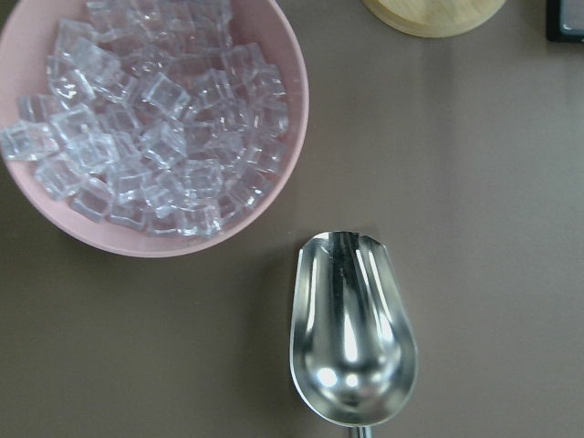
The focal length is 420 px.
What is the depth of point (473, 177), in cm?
37.0
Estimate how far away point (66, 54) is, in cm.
30.5
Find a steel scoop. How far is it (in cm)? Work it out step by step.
Location: (353, 353)
Edges: (291, 334), (411, 334)
Apparent size = 411 - 291 = 120 px
Physical size ≈ 9.6 cm
Depth = focal length × physical size / apparent size = 420 × 9.6 / 120 = 33.6 cm
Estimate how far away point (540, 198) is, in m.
0.371
